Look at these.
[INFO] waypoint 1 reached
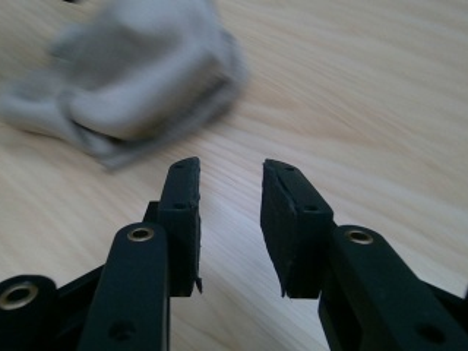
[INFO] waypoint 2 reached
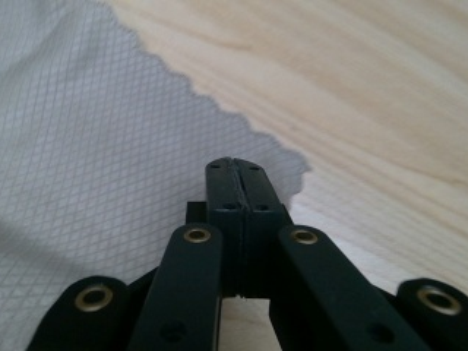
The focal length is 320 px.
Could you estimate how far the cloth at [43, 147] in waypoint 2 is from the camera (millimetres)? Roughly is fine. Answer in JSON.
{"result_mm": 110}
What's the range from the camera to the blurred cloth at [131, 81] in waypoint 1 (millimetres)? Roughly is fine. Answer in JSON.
{"result_mm": 162}
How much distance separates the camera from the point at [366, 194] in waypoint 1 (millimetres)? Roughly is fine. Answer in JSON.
{"result_mm": 167}
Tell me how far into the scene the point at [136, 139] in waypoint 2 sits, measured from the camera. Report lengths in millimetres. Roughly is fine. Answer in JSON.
{"result_mm": 119}
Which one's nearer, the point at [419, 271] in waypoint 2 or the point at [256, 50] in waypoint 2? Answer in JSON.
{"result": "point at [419, 271] in waypoint 2"}
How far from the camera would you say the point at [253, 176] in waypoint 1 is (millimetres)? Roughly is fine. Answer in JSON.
{"result_mm": 168}
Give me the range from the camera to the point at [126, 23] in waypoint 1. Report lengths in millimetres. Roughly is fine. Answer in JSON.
{"result_mm": 151}
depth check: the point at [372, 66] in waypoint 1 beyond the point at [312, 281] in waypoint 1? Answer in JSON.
{"result": true}
